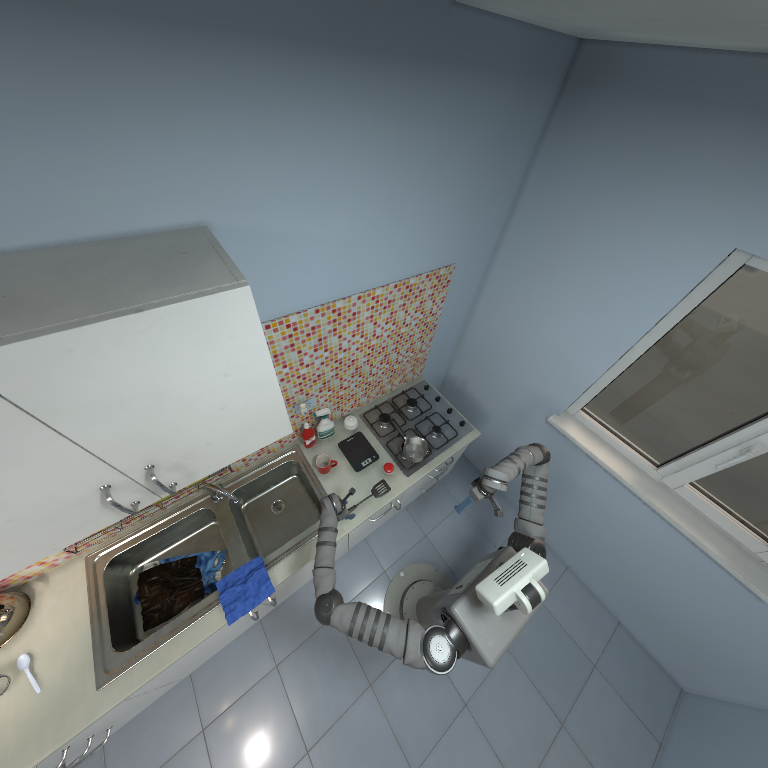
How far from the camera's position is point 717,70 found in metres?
0.823

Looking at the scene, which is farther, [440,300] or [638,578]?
[638,578]

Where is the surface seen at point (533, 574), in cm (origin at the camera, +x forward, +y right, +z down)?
(79.3, 42.5, 54.2)

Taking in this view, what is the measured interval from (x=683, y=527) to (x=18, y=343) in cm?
232.2

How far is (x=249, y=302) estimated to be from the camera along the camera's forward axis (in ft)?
1.949

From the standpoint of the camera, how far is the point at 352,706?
158.9 cm

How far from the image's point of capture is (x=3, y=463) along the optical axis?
51.8 centimetres

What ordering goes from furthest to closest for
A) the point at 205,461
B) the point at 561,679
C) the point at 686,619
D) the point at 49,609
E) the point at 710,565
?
the point at 561,679 > the point at 686,619 > the point at 710,565 > the point at 49,609 > the point at 205,461

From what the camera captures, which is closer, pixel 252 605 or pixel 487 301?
pixel 252 605

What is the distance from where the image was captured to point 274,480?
1635 mm

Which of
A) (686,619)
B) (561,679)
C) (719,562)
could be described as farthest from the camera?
(561,679)

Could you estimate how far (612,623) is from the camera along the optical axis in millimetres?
1955

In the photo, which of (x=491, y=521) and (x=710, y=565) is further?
(x=491, y=521)

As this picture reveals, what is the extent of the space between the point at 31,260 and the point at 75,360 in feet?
0.882

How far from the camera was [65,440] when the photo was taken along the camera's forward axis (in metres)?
0.557

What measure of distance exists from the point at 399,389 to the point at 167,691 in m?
2.182

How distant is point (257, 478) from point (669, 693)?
2.880 m

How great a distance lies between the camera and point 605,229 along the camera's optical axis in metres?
1.172

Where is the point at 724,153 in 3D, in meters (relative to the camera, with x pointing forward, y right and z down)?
(0.870, 1.062, -0.719)

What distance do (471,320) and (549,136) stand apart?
97.6 cm

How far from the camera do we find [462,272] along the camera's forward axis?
1550 mm

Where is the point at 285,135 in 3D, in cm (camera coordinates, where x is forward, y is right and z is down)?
(69.6, -24.6, -62.0)

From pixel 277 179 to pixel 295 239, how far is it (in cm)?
16.2
